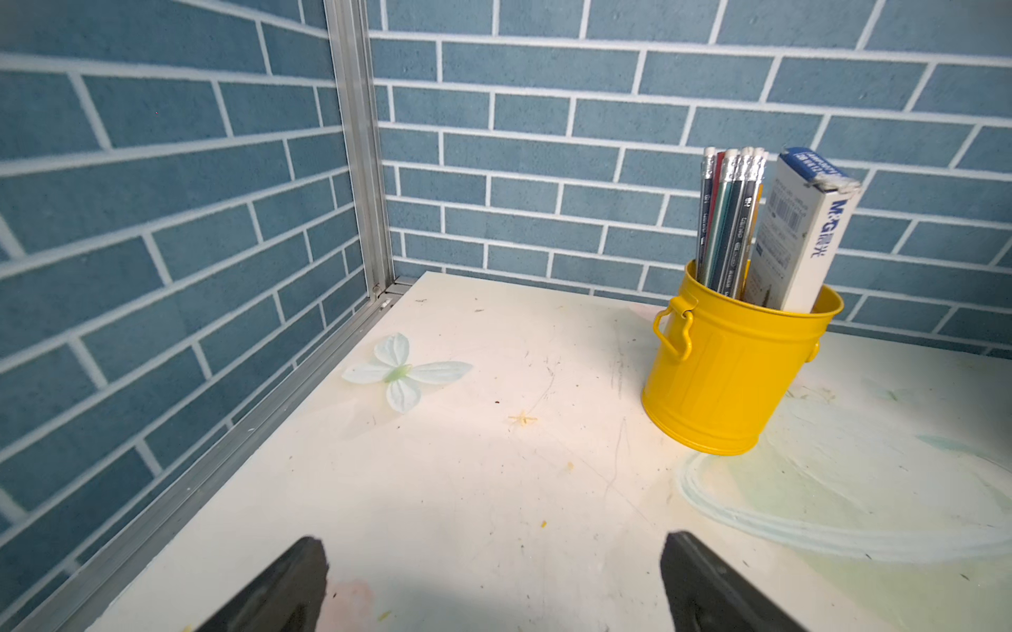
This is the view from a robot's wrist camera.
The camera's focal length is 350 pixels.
Estimate depth: the cup at pixel (723, 372). [cm]
Answer: approx. 23.6 centimeters
Estimate depth: the table at pixel (465, 520). [cm]
Answer: approx. 22.0 centimeters
Estimate depth: the box at pixel (799, 230). [cm]
Answer: approx. 20.4 centimeters
What does the box at pixel (799, 230) measure across? [cm]
Answer: approx. 4.9 centimeters
